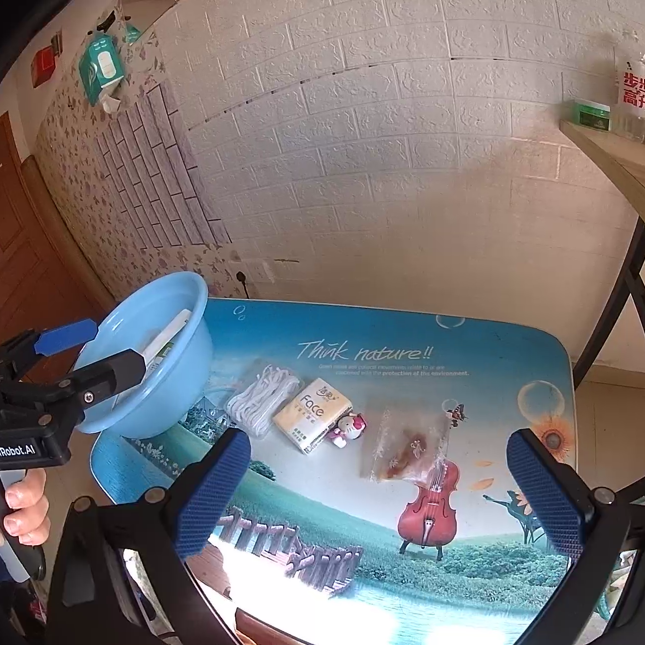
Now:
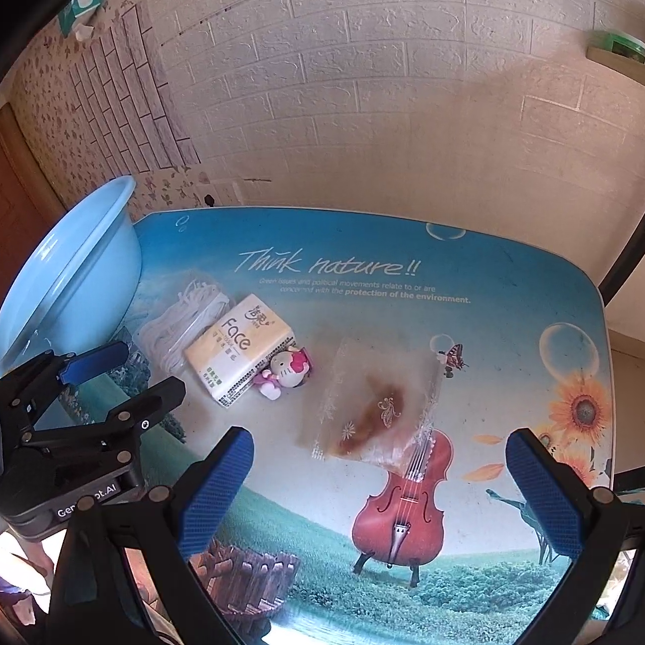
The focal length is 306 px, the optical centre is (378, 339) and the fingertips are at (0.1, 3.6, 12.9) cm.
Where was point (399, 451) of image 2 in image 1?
[425, 473]
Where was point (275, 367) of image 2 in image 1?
[343, 427]
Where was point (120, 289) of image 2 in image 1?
[203, 369]
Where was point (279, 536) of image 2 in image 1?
[349, 534]
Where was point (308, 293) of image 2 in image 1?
[356, 375]
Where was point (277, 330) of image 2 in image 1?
[342, 402]
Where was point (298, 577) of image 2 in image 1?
[362, 561]
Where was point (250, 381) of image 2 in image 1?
[325, 436]
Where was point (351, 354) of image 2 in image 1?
[392, 416]
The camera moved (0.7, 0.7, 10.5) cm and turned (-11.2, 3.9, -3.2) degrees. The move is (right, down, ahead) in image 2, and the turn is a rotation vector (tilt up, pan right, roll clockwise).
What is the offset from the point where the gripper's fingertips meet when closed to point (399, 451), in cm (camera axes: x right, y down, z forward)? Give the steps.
Same point in image 1: (425, 473)
Lens distortion: too large to triangulate
Estimated depth ≈ 15.3 cm
Right of the camera ≈ 1.1 cm
Down from the camera ≈ 5.9 cm
From the fingertips = (right, down, depth) - fingertips = (1.1, 5.9, 15.3) - (0.1, 3.6, 12.9) = (1.0, 2.3, 2.4) cm
Between the fingers? no
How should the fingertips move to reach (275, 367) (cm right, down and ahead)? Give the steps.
Same point in image 1: (343, 427)
Lens distortion: small
With the camera's turn undone = (343, 427) rotated by (11.2, -3.9, 3.2) degrees = (320, 363)
Disparity in x = 320 - 275 = 45 px
Pixels from centre = 320 - 378 = -58 px
Depth = (focal length * move right - pixels from centre * move ahead) / disparity = (306 * 0.7 - (-58) * 10.5) / 45 = (214.2 - (-609)) / 45 = 823.2 / 45 = 18.3 cm
Right of the camera ≈ -6.4 cm
Down from the camera ≈ 1.8 cm
From the fingertips = (right, down, depth) - fingertips = (-6.4, 1.8, 18.3) - (0.1, 3.6, 12.9) = (-6.5, -1.8, 5.4) cm
Between the fingers? no
